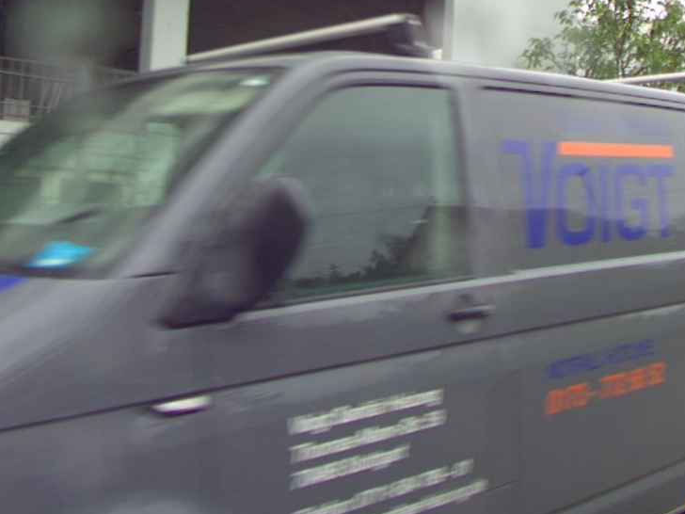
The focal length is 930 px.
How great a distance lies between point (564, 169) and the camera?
10.5ft

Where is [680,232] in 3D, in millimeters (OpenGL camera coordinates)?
(1297, 98, -3661)

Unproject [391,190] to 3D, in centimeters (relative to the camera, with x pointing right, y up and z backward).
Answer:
(17, 23, -331)

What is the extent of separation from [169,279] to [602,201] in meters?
1.72

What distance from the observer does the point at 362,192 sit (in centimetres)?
357

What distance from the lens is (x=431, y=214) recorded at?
2905mm

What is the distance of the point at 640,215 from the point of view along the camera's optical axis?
3.49 meters

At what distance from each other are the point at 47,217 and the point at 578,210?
1742 mm

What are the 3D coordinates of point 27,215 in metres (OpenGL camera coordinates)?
(-0.88, 0.11, -2.57)

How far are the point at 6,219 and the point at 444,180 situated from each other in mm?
1579

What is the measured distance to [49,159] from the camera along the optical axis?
3.47 m

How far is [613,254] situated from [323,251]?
1.01 meters

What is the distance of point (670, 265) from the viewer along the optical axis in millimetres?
3520

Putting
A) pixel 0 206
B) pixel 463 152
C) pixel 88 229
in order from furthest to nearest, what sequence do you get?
pixel 0 206 → pixel 463 152 → pixel 88 229

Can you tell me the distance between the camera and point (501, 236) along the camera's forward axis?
2.91m

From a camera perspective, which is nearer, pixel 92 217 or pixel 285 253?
pixel 92 217

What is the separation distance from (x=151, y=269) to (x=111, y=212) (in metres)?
1.80

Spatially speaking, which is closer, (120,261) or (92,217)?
(92,217)

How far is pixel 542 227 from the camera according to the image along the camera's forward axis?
3.08 m

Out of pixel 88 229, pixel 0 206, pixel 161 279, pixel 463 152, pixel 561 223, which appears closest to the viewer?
pixel 88 229

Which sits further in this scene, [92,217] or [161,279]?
[161,279]

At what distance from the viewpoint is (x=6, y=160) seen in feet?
11.2

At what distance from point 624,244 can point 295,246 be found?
3.83 feet
